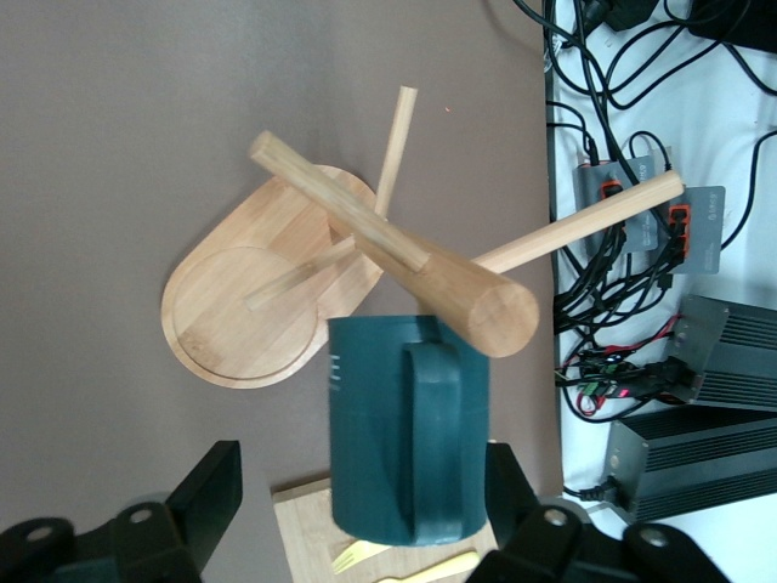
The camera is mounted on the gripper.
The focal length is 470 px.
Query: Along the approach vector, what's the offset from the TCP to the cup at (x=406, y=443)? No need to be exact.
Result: 2 centimetres
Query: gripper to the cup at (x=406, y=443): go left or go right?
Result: right
